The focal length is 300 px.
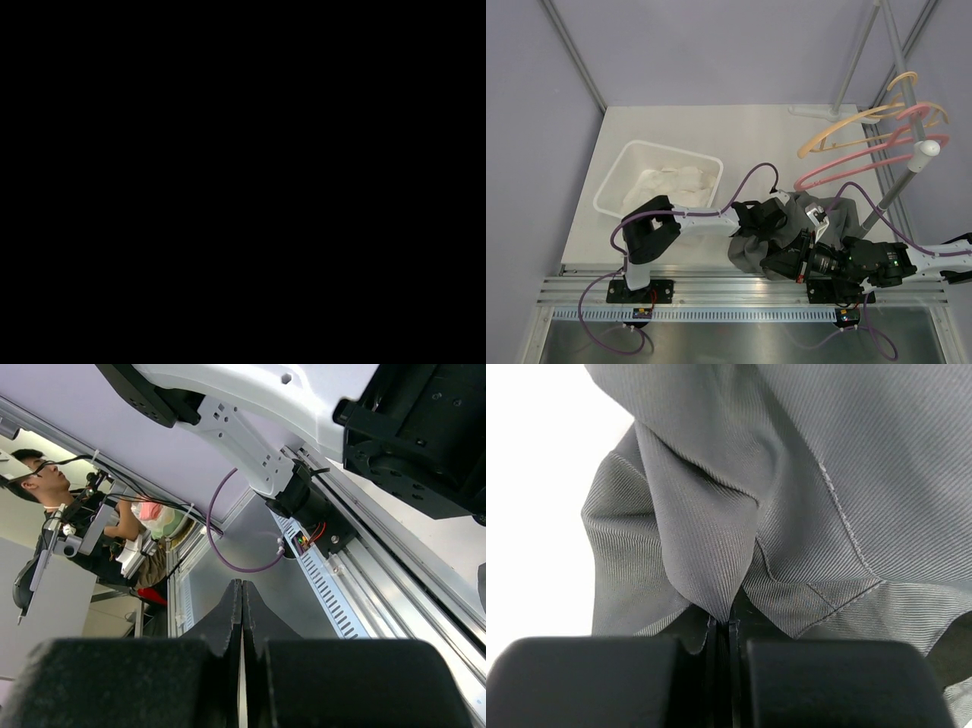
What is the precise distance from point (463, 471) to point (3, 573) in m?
2.33

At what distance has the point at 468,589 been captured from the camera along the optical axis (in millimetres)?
336

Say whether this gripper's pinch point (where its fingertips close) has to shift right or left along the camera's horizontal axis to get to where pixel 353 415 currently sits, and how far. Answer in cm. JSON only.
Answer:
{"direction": "right", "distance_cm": 5.7}

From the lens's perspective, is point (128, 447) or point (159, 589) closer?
point (128, 447)

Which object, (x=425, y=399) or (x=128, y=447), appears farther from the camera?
(x=128, y=447)

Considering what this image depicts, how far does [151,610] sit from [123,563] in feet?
5.71

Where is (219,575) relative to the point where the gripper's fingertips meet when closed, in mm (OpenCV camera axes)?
(-69, 50, 631)

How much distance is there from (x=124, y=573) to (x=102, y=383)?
0.94 metres

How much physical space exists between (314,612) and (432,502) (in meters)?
0.35

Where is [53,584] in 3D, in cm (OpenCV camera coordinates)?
(-147.6, 27.5, 225.7)

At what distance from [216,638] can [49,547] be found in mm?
654

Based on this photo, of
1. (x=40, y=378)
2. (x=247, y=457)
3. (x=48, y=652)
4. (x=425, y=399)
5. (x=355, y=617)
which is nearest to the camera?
(x=48, y=652)

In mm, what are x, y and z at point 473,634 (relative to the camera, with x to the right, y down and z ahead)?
(243, 92, 316)

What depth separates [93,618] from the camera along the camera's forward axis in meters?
3.04

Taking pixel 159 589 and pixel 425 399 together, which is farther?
pixel 159 589

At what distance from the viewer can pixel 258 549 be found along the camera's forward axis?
692 mm

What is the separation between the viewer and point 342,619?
0.44m

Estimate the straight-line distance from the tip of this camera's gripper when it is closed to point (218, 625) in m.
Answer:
0.06

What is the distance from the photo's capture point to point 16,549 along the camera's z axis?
1.95 metres

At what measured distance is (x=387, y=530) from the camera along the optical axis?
451 millimetres

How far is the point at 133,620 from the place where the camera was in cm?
315.4

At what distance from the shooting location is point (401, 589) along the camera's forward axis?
39.5 cm

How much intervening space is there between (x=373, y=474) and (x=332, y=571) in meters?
0.34

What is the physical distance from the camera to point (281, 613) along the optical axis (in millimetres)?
549

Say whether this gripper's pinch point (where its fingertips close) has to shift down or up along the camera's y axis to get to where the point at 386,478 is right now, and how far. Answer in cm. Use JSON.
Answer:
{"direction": "up", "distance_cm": 6.0}

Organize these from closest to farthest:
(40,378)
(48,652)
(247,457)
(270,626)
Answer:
1. (48,652)
2. (270,626)
3. (247,457)
4. (40,378)

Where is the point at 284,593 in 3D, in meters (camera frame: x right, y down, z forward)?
(0.074, 0.083, 0.563)
